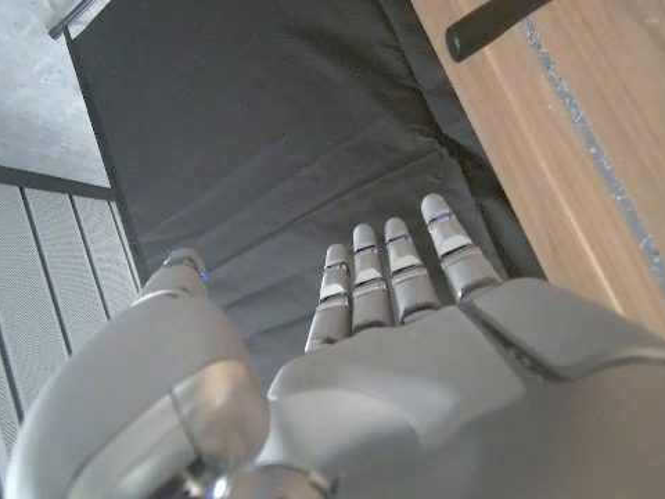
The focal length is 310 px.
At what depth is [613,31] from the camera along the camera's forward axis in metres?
0.227

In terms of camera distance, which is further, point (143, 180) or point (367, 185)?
point (143, 180)

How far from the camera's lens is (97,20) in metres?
0.830

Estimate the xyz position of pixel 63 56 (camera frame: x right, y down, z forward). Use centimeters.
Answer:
(-86.7, -56.9, 96.8)

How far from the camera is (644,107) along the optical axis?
0.229 m

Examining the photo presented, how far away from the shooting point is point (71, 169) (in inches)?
54.09

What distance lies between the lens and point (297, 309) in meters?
0.649

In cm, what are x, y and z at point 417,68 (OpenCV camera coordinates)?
(16.0, -31.5, 60.2)

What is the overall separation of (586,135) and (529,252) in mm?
293

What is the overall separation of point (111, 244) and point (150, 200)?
0.926 meters

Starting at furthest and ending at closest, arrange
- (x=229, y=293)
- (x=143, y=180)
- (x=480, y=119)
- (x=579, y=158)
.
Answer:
(x=143, y=180), (x=229, y=293), (x=480, y=119), (x=579, y=158)

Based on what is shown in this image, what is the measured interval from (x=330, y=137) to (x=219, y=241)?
33.2 centimetres

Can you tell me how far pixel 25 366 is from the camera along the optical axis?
1027 mm

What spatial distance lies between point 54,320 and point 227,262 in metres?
0.985

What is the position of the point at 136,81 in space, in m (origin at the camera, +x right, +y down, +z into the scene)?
(-0.513, -0.402, 0.792)

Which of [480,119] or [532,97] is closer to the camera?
[532,97]

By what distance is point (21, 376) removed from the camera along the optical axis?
3.306 ft

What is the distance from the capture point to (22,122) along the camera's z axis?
3.590 ft

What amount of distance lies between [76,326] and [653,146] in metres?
1.661

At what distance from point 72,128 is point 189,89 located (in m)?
0.830

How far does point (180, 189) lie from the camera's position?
747 mm

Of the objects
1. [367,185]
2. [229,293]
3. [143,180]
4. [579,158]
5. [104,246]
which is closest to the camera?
[579,158]
